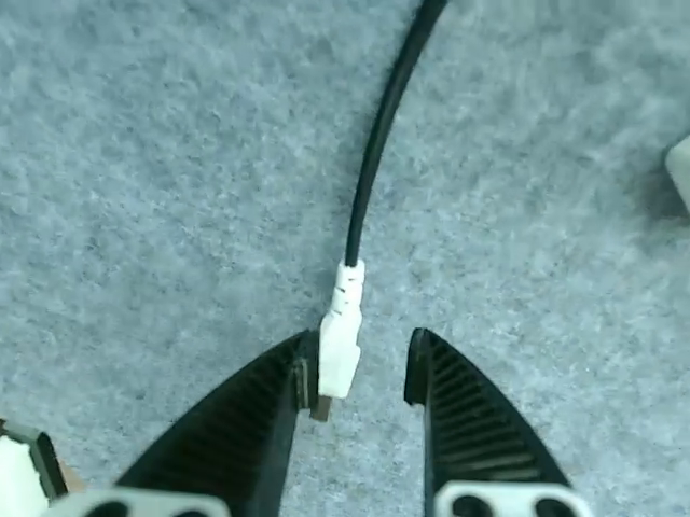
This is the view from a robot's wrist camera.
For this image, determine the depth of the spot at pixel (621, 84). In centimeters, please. 13 centimeters
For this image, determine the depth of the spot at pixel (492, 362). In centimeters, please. 17 centimeters
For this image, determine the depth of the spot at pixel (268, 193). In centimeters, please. 14 centimeters
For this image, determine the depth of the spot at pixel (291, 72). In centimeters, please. 12 centimeters
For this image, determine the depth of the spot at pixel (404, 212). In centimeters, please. 14 centimeters
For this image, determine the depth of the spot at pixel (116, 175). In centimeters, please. 14 centimeters
